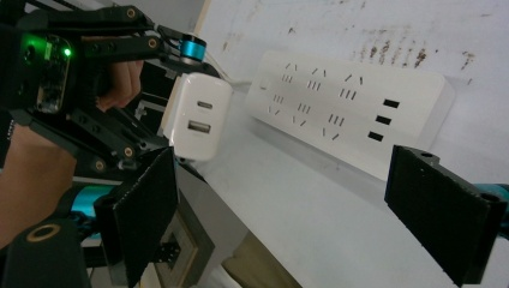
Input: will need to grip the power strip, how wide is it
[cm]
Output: Just about 8.3 centimeters.
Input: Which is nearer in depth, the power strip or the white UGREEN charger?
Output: The nearer one is the white UGREEN charger.
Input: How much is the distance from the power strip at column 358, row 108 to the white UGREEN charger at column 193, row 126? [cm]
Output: Estimated: 14.7 centimeters.
